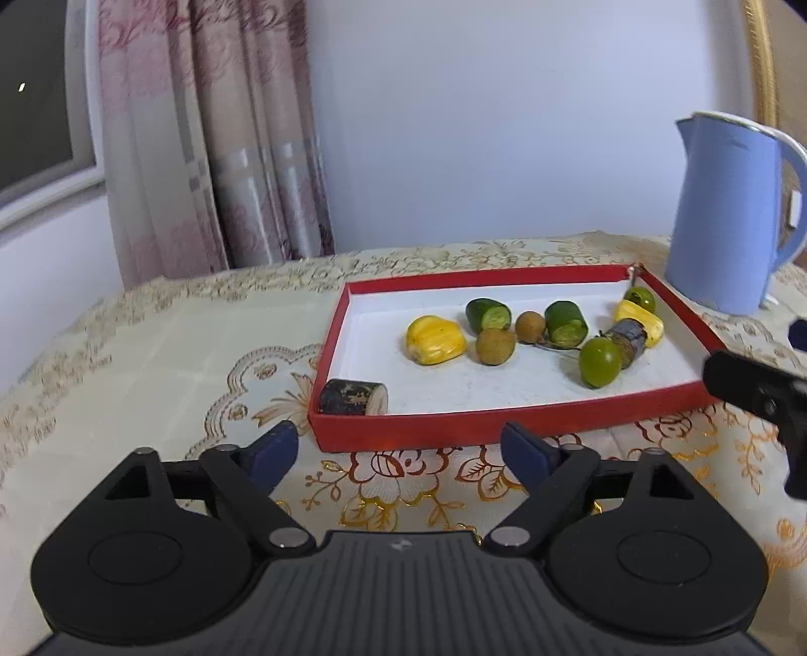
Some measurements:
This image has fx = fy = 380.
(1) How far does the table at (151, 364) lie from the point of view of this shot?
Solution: Around 335 millimetres.
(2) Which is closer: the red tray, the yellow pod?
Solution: The red tray.
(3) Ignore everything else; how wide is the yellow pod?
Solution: Around 46 millimetres.
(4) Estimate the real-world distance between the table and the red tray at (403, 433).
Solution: Around 293 millimetres.
